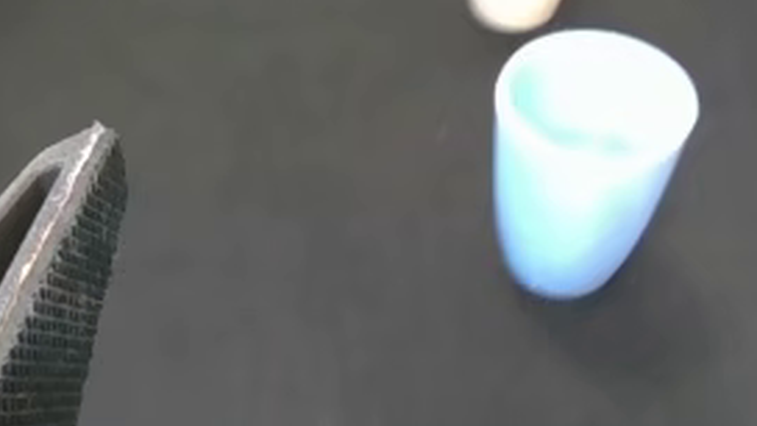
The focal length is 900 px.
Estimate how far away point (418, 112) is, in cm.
50.9
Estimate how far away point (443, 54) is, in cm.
54.5
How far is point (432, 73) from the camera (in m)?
0.533
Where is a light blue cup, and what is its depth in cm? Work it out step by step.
Pixel: (599, 107)
Edges: (595, 32), (595, 290)
Size in the image = 290 - 32 = 258 px
Real size: about 11.4 cm
Depth = focal length * real size / size in the image = 900 * 11.4 / 258 = 39.8 cm
